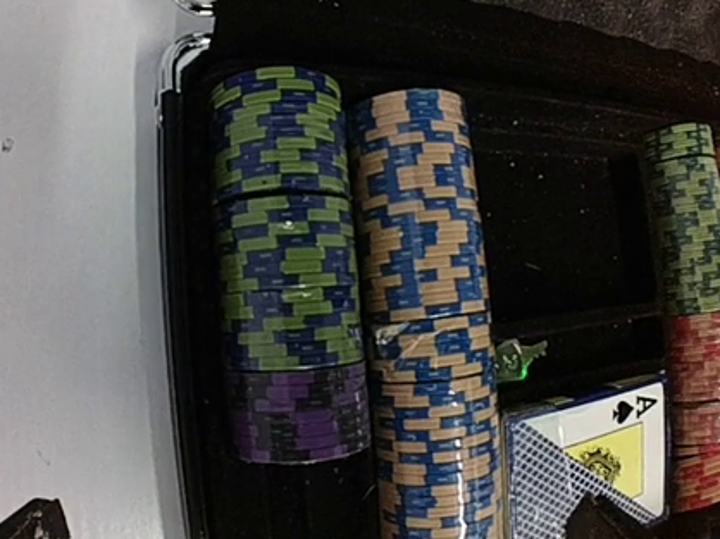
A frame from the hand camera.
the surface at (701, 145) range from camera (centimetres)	22.6
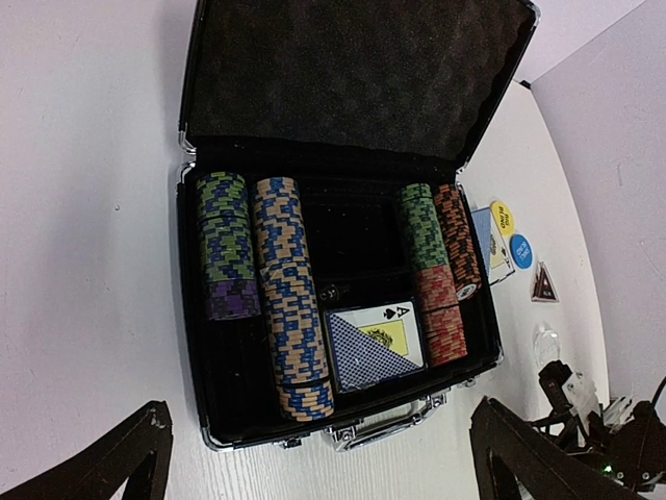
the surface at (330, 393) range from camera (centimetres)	23.8
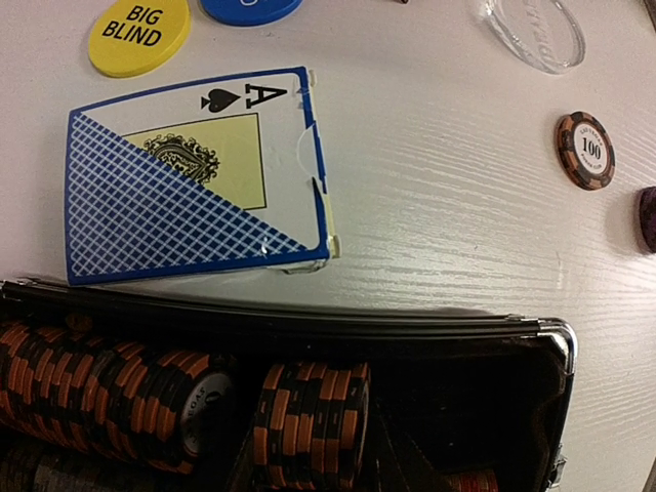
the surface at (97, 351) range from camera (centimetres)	8.1
